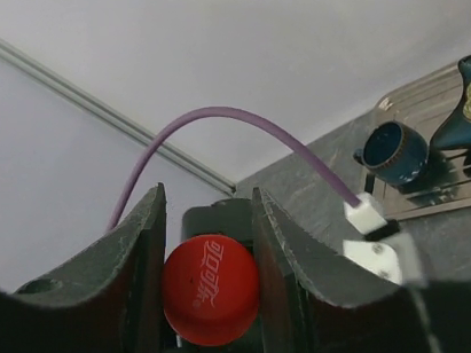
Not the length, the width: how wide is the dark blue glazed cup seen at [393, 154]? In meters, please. Approx. 0.090 meters.
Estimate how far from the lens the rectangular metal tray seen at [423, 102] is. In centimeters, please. Approx. 71.3 centimeters.
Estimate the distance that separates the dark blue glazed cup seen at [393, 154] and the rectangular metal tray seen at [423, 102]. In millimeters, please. Approx. 156 millimeters.
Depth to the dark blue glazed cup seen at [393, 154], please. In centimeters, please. Approx. 61.1 centimeters.
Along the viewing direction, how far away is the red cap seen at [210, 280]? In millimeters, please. Approx. 120 millimeters.
